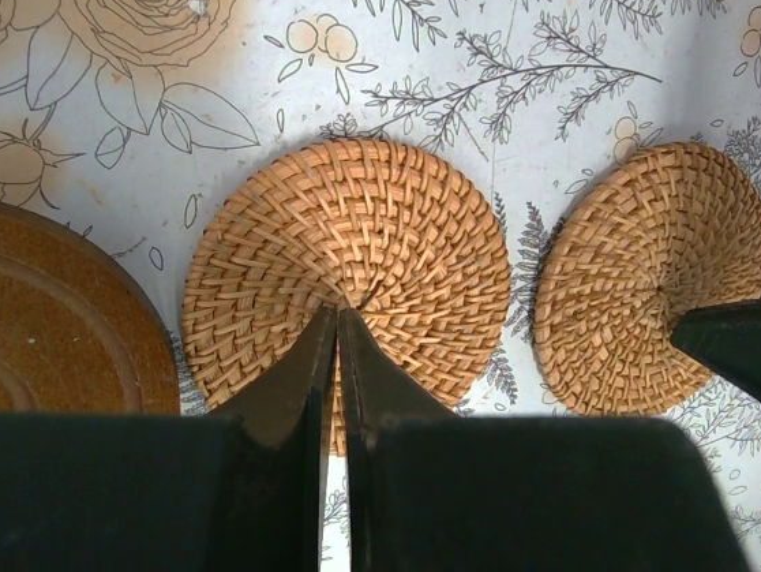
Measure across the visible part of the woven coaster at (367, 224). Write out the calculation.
Physical size ≈ 9.5 cm
Opposite edges: (190, 273), (509, 273)
Apparent size = 509 − 190 = 319 px
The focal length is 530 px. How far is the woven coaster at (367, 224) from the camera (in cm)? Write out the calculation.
Distance = focal length × physical size / apparent size = 530 × 9.5 / 319 = 15.8 cm
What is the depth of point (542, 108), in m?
0.162
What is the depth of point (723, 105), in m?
0.185
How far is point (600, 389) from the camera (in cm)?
19.5
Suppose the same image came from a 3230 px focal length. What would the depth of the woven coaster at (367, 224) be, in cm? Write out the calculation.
Distance = focal length × physical size / apparent size = 3230 × 9.5 / 319 = 96.2 cm
